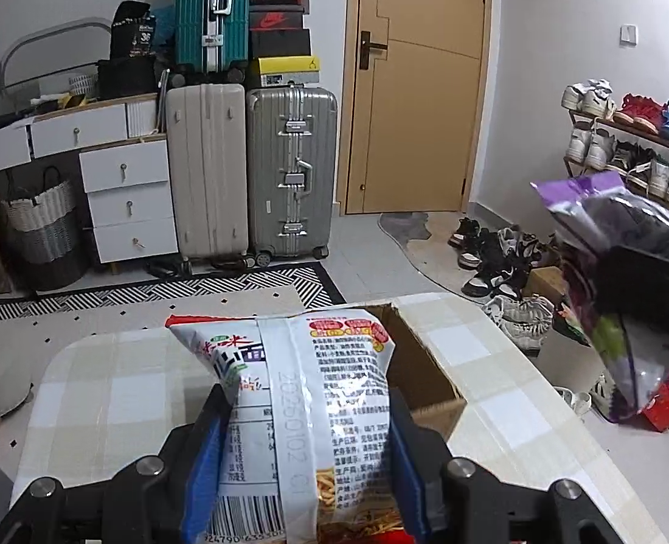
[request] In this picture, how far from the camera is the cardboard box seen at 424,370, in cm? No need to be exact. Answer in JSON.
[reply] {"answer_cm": 36}
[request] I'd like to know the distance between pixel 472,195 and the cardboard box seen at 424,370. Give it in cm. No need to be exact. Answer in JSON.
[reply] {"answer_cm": 238}
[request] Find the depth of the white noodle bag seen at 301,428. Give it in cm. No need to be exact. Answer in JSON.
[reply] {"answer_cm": 10}
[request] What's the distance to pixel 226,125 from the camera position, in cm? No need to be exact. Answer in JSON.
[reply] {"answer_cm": 126}
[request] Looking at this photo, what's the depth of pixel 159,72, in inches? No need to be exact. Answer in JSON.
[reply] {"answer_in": 46}
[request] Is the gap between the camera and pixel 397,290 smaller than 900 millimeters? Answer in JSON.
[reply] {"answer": false}
